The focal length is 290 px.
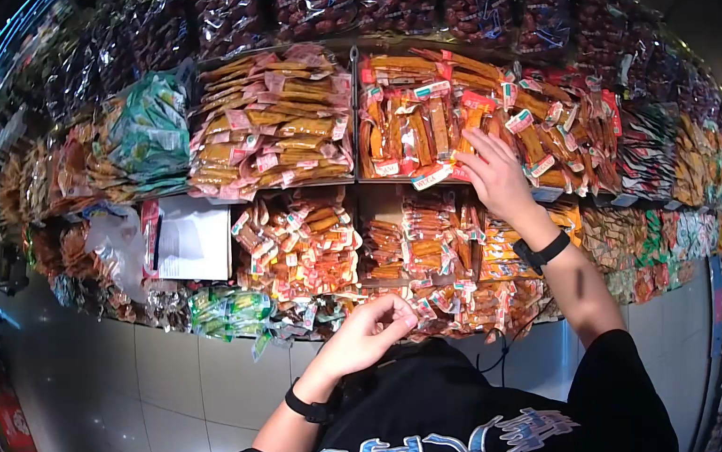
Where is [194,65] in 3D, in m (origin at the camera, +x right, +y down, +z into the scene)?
(-0.316, -0.305, 0.417)

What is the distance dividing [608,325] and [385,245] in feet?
1.734

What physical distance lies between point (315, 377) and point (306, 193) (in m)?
0.365

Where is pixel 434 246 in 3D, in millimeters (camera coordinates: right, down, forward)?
(178, 50, 689)

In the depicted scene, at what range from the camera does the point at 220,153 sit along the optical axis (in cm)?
44.2

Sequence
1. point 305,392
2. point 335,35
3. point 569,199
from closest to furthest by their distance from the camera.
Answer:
1. point 305,392
2. point 335,35
3. point 569,199

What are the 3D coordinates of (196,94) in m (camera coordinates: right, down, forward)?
(-0.305, -0.245, 0.434)

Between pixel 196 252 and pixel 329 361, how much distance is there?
45.9 cm

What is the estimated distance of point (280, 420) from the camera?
12.28 inches

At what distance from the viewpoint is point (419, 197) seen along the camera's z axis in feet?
2.274

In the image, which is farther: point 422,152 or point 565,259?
point 422,152

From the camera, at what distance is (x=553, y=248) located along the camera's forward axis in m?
0.352

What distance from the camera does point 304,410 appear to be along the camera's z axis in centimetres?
31.3

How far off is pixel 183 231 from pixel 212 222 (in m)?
0.090

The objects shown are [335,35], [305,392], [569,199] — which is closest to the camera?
[305,392]

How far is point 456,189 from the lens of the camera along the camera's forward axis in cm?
66.3

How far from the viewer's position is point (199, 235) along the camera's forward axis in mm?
607

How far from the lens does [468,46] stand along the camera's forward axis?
42.5cm

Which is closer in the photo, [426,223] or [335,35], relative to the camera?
[335,35]

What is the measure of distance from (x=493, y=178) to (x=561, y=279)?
0.592 ft

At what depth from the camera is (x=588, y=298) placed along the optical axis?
0.993 ft

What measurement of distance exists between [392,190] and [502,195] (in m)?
0.444

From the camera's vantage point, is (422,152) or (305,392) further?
(422,152)
